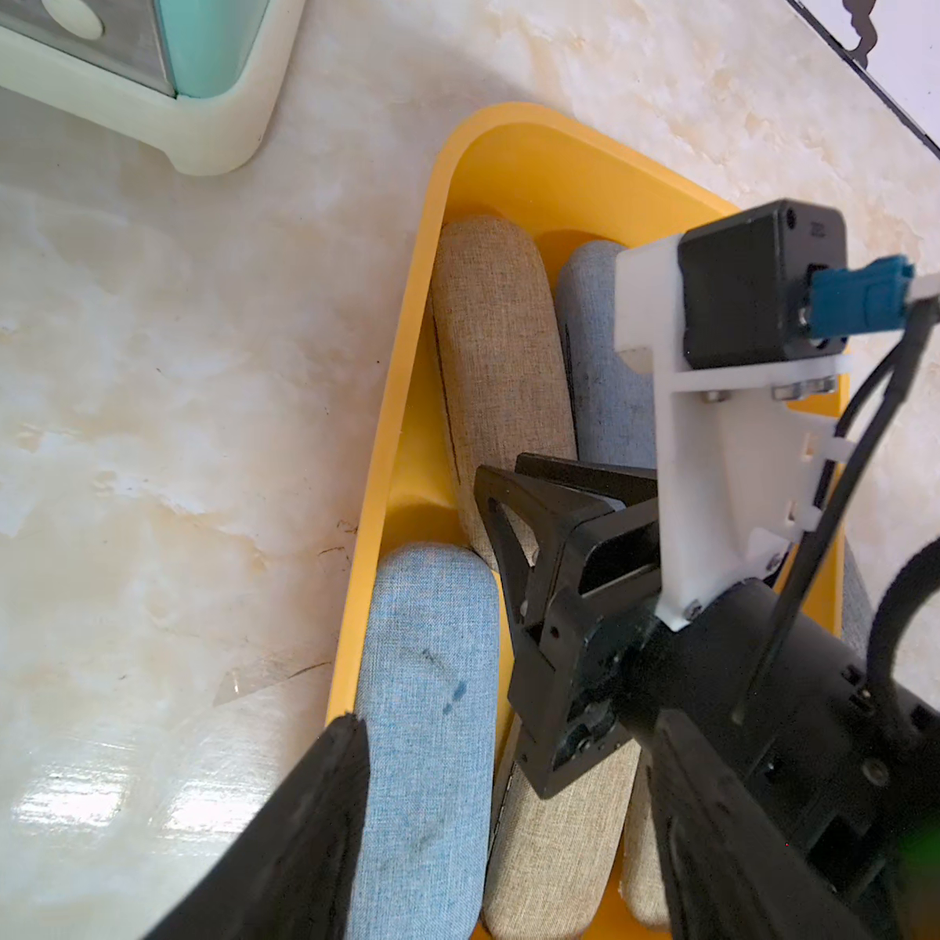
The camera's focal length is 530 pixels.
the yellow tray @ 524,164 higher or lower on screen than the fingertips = higher
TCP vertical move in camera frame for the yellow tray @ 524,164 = up
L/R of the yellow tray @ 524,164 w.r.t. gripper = right
